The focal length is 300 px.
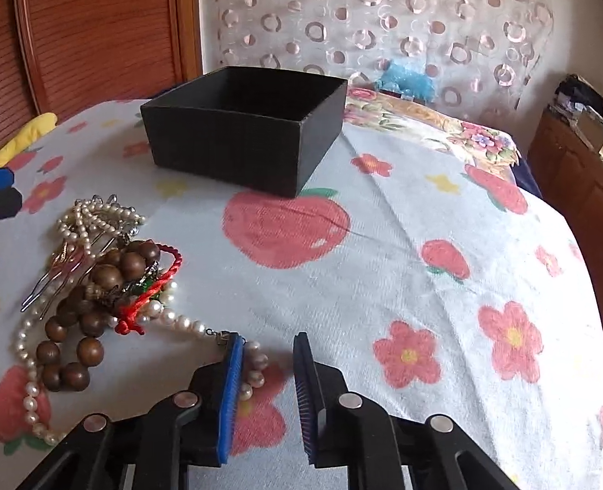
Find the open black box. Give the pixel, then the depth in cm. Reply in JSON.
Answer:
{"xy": [245, 130], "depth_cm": 17.4}

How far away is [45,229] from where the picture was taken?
0.17m

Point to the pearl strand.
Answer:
(184, 322)

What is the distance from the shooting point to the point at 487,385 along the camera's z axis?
0.387 ft

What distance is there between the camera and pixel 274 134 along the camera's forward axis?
0.17 metres

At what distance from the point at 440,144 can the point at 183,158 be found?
1.02 meters

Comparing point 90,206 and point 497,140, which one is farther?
point 497,140

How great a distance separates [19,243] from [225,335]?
0.19m

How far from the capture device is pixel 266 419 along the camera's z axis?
0.10m

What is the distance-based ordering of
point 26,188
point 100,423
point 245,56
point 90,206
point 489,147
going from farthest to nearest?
point 245,56 > point 489,147 > point 26,188 > point 90,206 > point 100,423

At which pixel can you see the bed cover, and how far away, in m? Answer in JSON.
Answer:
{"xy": [417, 215], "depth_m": 0.203}

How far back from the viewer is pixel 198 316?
0.13m

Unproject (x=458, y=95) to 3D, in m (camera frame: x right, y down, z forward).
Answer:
(1.048, -0.992, 1.599)

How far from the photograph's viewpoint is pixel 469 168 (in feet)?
0.88

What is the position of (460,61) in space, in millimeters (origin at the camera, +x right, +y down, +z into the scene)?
(1043, -1180, 1452)

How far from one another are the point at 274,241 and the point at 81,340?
11.7 centimetres

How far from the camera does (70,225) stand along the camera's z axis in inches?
6.10

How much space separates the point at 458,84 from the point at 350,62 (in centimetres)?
73.0

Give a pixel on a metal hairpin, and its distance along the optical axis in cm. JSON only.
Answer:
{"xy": [48, 283], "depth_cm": 13.5}

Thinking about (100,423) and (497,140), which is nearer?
(100,423)

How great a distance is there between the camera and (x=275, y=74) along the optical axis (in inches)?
10.11
